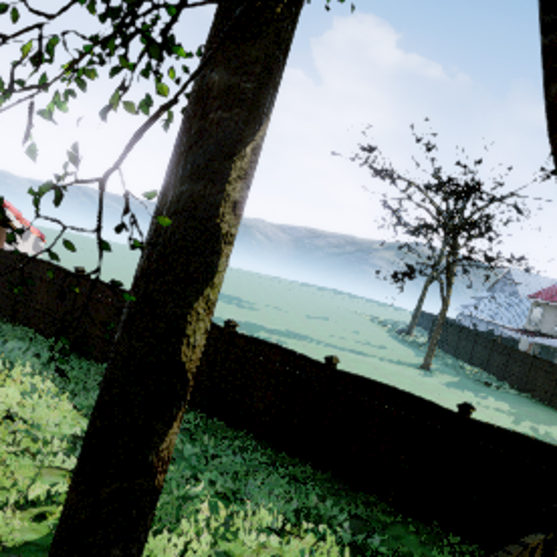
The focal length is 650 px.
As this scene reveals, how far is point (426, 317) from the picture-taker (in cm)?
7800

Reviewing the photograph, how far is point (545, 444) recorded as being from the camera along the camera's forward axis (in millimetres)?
10832

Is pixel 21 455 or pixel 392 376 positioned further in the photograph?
pixel 392 376

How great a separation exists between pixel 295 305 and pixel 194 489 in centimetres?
5714

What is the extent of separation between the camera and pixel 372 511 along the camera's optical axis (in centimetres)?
1215

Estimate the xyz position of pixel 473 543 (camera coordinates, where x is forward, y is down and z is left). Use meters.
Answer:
(11.40, 5.06, -3.73)

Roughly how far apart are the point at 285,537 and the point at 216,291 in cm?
524

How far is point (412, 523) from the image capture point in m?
12.0

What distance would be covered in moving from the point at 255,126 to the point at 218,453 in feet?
29.3

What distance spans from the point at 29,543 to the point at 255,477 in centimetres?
517

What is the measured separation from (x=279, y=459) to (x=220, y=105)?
943 centimetres

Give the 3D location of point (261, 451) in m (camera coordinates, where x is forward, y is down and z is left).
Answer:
(14.46, 4.01, 0.35)

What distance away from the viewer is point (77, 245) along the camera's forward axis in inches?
3089

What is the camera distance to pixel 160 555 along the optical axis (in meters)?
8.57

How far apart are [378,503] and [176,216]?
28.8ft

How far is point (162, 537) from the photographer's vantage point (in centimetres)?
923

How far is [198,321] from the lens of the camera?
6467mm

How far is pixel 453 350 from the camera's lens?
52054mm

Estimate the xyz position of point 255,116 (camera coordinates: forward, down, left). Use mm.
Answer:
(6358, -1451, 176)
